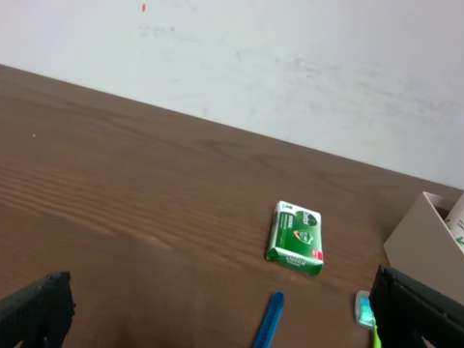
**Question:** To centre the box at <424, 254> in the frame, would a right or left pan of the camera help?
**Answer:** Right.

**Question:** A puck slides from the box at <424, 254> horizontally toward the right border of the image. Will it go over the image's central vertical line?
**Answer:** No.

